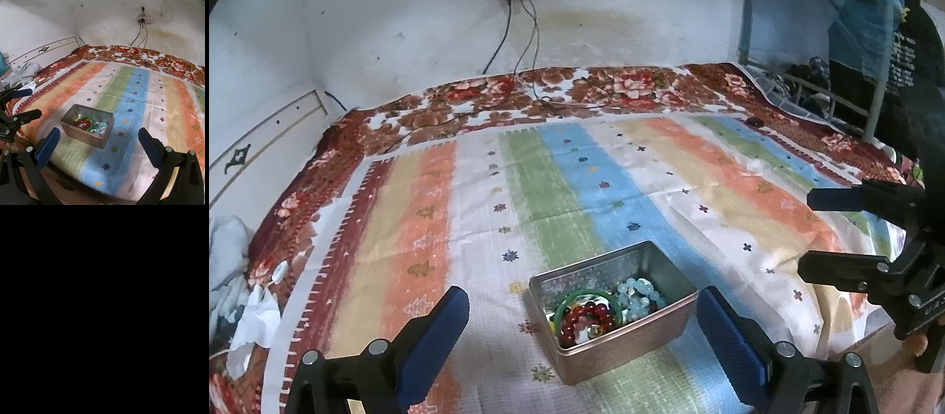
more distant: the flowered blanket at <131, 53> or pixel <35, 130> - the flowered blanket at <131, 53>
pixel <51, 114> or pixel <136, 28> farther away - pixel <136, 28>
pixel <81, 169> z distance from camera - 22 cm
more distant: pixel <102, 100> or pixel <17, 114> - pixel <102, 100>
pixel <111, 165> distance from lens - 22 cm
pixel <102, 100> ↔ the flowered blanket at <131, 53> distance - 79 cm
